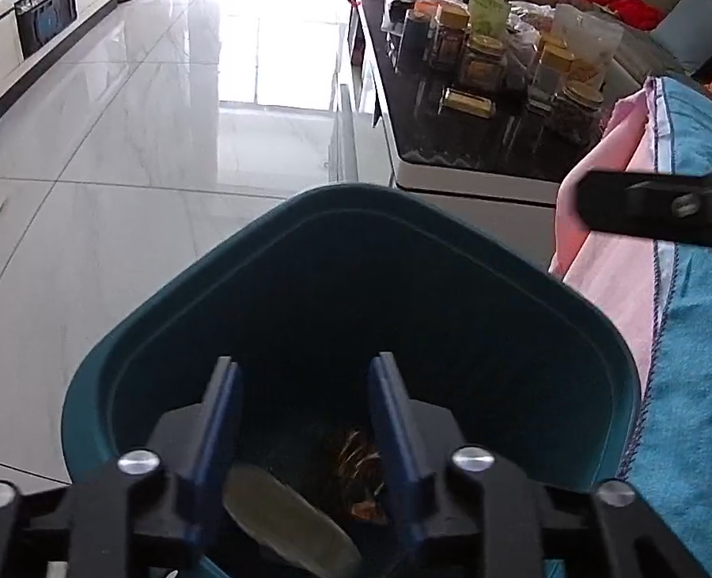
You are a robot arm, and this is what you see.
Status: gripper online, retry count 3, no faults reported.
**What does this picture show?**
A black gripper is held over a dark teal bin with some items in the bottom, next to a table with jars on a shiny tiled floor.

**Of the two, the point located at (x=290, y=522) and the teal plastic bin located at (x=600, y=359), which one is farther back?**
The point located at (x=290, y=522)

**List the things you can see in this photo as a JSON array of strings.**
["dark teal bin", "black gripper fingers", "pale tiled floor", "table with a dark glossy top", "jars", "pink and blue fabric"]

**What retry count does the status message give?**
The retry count is 3.

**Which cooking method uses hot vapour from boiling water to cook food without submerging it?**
Steaming

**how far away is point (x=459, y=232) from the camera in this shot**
~23 centimeters

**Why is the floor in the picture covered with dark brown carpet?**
It isn't; the floor is made of pale, shiny tiles.

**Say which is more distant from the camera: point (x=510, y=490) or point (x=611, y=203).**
Point (x=611, y=203)

